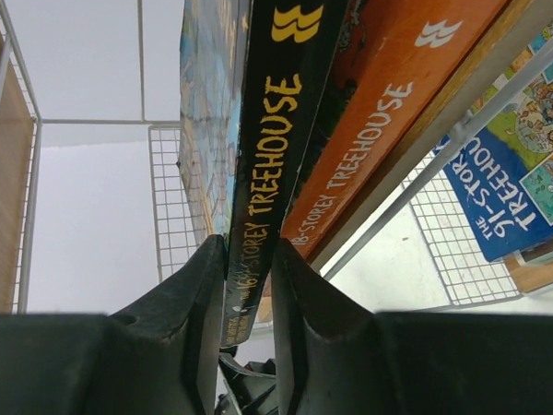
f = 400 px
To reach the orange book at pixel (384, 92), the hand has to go right.
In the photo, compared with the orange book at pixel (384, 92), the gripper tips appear lower.
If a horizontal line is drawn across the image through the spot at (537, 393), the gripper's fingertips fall above it.
